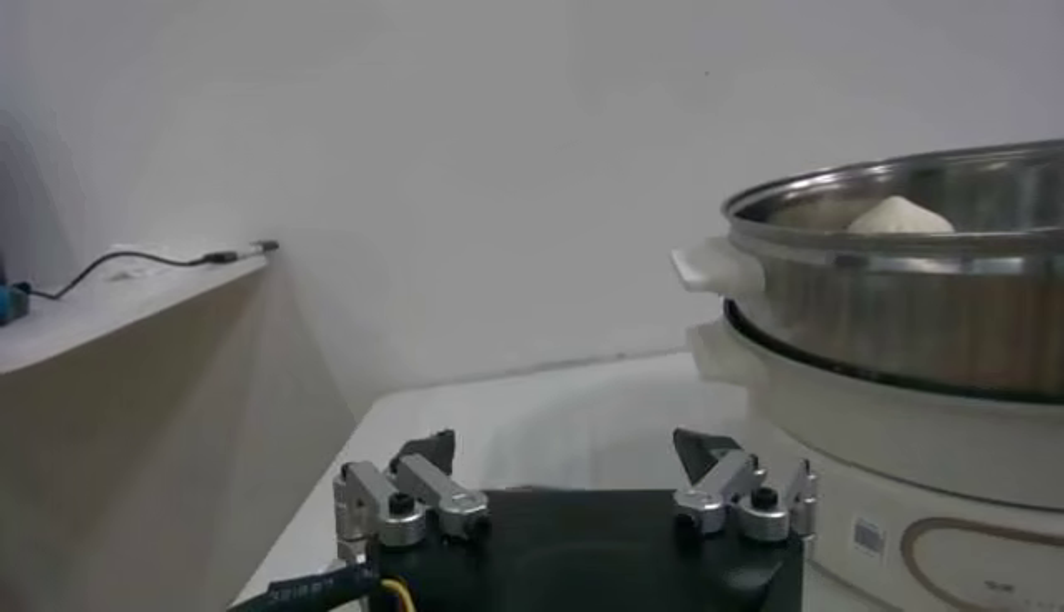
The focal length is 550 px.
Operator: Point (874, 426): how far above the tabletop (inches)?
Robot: 5.1 inches
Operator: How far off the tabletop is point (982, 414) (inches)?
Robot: 5.8 inches
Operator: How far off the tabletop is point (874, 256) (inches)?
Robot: 8.5 inches
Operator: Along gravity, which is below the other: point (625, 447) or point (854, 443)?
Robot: point (625, 447)
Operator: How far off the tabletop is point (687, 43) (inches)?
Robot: 14.0 inches
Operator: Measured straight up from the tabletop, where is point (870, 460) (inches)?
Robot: 4.2 inches
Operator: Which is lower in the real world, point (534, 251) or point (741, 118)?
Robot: point (534, 251)
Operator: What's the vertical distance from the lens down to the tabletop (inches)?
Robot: 11.5 inches
